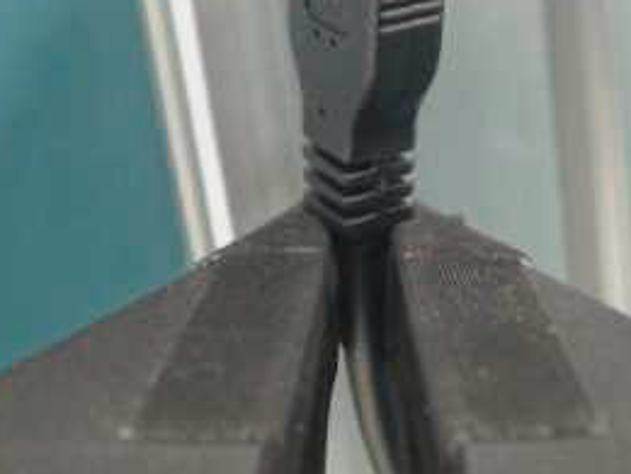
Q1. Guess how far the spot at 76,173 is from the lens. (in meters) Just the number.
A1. 0.196

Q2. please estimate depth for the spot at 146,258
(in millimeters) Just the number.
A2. 203

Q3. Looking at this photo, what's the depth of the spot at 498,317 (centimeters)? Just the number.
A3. 11.1

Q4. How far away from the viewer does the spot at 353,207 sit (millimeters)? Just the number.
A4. 148

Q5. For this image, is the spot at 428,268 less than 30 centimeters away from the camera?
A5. Yep

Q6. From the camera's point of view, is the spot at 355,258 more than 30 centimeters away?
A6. Nope

